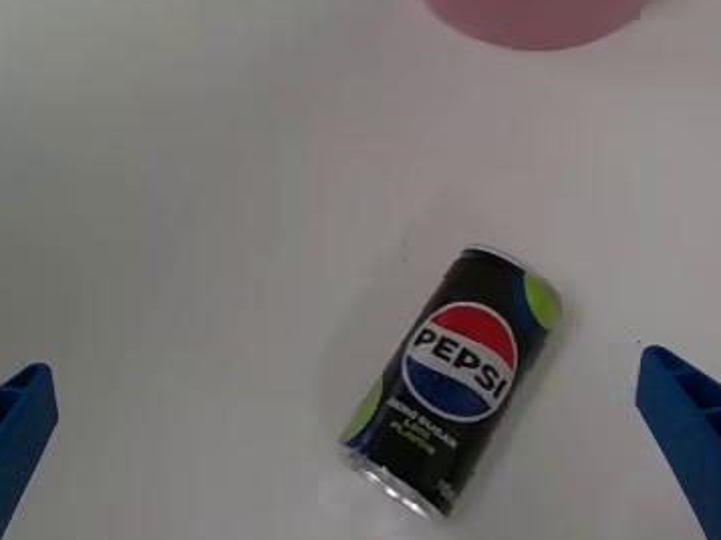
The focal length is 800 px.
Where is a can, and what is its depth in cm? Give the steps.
Position in the image: (452, 379)
Edge pixels: (388, 488), (515, 264)
Size in pixels = √((515 - 388)² + (488 - 264)²) = 257 px
Real size ≈ 10.4 cm
Depth = focal length × real size / size in pixels = 800 × 10.4 / 257 = 32.4 cm
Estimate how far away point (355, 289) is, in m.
0.388
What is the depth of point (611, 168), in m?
0.409
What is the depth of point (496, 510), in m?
0.333
